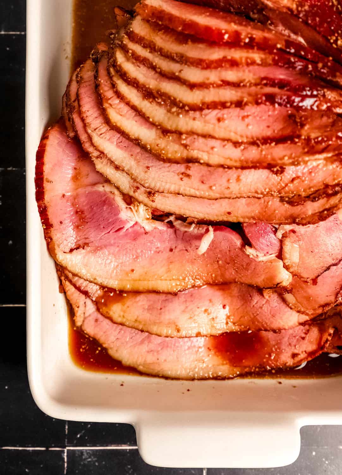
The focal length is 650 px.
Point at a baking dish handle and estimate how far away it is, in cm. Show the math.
Position in the image: (218, 440)
Opposite edges: (137, 438), (299, 441)
Span in pixels = √((299 - 137)² + (441 - 438)²) = 162 px
True span ≈ 10.3 cm
Depth = focal length × true span / span in pixels = 650 × 10.3 / 162 = 41.3 cm
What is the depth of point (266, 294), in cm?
44.8
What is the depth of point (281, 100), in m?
0.367
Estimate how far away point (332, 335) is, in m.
0.459
